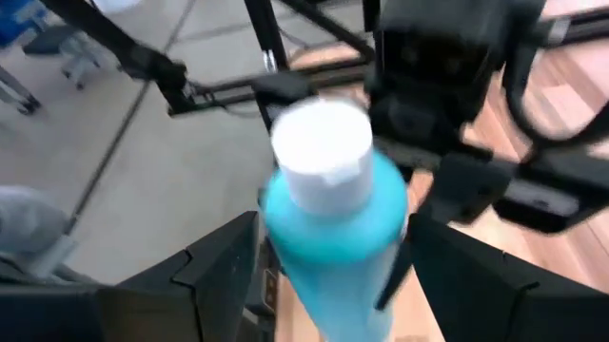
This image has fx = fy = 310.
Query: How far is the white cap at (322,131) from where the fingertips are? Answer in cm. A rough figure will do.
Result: 4 cm
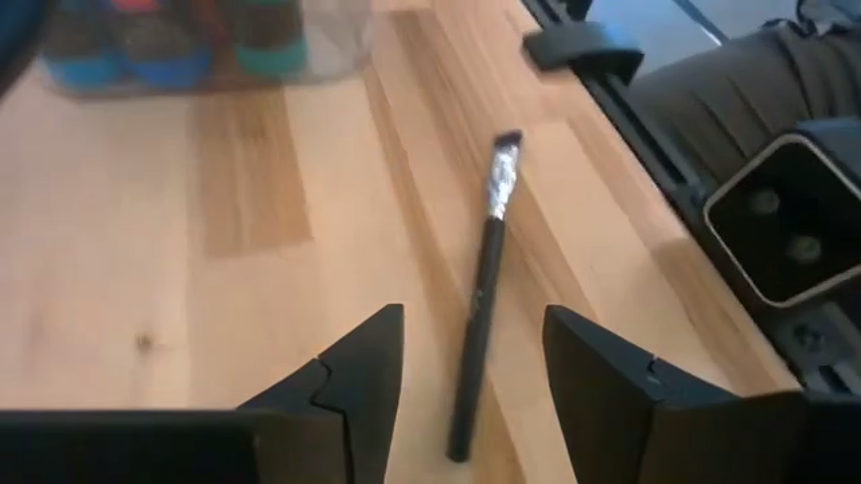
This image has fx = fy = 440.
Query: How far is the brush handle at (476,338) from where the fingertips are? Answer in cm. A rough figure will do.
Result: 3 cm
